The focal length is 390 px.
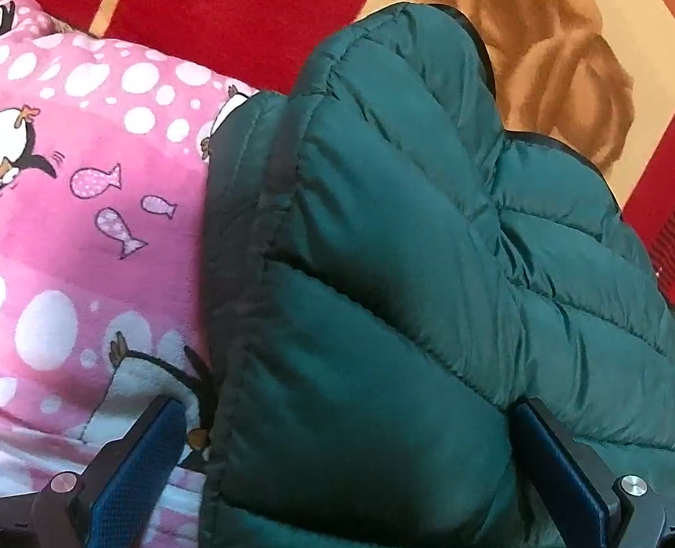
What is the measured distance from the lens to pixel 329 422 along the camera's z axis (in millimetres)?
73

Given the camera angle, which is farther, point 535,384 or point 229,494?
point 535,384

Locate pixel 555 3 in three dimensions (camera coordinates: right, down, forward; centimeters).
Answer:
(13.9, -18.0, 18.0)

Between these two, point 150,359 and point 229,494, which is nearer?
point 229,494

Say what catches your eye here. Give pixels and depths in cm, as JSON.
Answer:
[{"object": "folded dark-green quilted puffer jacket", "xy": [417, 327], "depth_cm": 8.5}]

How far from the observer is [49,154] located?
4.35 inches

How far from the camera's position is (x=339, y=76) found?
0.095m

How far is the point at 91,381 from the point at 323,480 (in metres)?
0.066

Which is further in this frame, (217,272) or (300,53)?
(300,53)

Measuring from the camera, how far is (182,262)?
12.2 cm

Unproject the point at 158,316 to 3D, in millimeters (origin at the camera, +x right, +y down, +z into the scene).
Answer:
(-53, 12, 107)

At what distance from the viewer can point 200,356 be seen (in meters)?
0.107

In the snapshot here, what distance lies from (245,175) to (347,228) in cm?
4.5

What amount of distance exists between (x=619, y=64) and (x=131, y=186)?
31.7cm

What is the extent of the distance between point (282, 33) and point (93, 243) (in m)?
0.149

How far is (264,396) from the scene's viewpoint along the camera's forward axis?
7.3cm

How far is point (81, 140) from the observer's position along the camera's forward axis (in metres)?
0.120

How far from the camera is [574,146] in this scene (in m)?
0.234
